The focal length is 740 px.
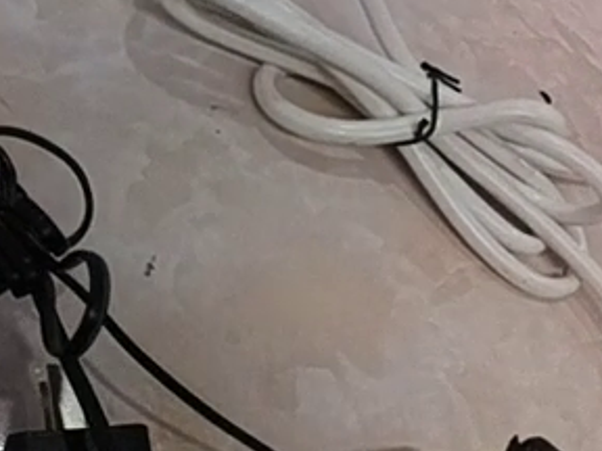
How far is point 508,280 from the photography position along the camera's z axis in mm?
233

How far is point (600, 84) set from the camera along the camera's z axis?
1.052 ft

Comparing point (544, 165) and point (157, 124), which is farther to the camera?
point (544, 165)

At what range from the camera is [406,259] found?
22.0 cm

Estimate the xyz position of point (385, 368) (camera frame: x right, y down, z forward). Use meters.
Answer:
(0.023, 0.039, 0.198)

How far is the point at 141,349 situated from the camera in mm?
162

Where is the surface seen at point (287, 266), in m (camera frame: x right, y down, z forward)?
(-0.004, 0.011, 0.200)

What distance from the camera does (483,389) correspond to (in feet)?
0.683

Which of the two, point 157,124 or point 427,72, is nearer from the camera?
point 157,124

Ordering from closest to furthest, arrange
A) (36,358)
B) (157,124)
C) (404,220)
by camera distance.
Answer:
(36,358) → (157,124) → (404,220)

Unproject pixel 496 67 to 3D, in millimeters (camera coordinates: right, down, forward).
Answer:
(80, -62, 289)

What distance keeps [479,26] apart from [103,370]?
0.710ft

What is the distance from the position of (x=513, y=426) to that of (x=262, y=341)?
0.080 meters

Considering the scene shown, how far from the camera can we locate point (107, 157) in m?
0.192

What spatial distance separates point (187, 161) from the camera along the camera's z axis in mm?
203

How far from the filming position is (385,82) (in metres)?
0.218

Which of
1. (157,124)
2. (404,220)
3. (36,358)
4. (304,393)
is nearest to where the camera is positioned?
(36,358)

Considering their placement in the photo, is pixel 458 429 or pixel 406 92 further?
pixel 406 92

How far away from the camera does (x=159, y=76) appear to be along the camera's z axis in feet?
0.700

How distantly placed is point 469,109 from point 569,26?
0.490 feet

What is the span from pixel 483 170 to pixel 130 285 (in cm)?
12.2

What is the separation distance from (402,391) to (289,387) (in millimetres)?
33

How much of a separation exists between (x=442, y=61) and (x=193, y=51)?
0.335 ft
